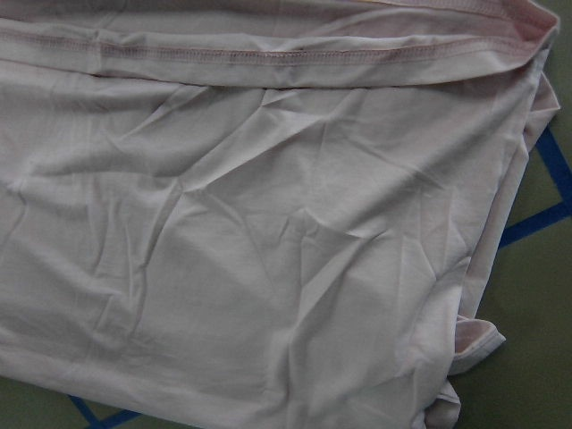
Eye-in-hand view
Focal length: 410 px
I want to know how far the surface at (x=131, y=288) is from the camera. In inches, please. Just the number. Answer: 11.9
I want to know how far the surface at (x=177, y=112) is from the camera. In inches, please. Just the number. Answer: 10.3
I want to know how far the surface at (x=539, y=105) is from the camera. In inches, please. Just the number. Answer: 8.8
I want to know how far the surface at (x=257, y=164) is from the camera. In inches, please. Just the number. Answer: 10.3
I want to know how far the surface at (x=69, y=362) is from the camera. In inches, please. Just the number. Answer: 12.7
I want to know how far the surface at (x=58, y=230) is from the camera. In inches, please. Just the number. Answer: 11.8
